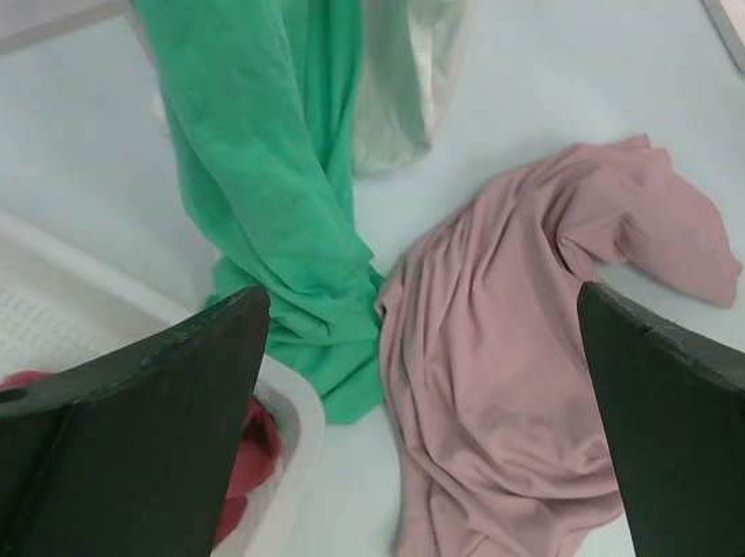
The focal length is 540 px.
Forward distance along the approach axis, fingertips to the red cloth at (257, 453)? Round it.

1in from the fingertips.

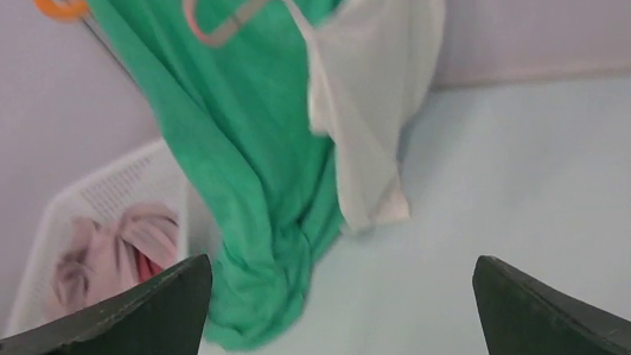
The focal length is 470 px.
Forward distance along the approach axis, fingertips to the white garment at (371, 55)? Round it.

13in from the fingertips.

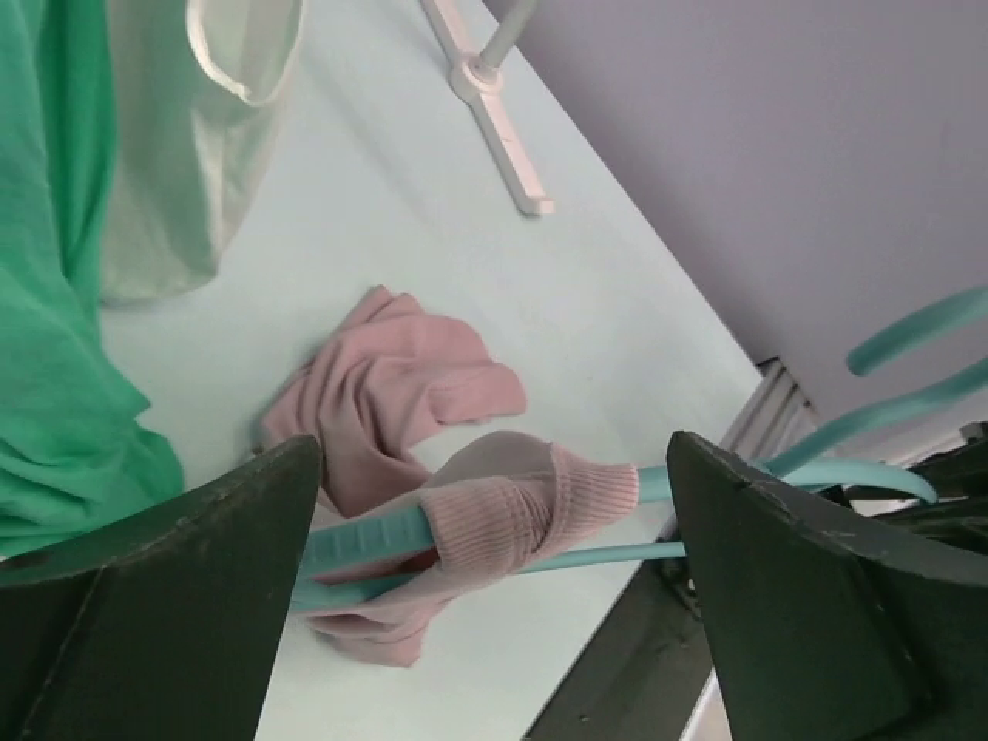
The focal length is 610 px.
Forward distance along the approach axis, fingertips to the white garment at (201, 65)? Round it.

8in from the fingertips.

